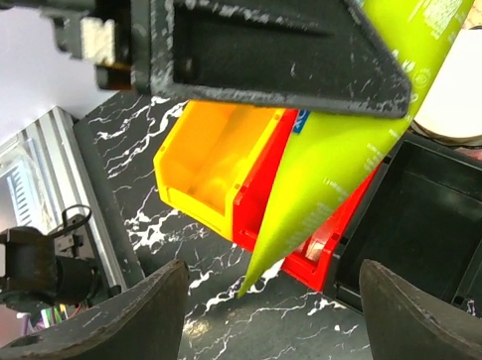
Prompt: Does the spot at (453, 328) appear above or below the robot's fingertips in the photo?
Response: below

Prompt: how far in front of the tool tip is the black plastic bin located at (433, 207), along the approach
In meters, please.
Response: 0.205 m

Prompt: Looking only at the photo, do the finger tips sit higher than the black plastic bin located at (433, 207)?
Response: no

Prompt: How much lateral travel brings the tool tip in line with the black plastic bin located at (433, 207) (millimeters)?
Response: 172 mm to the right

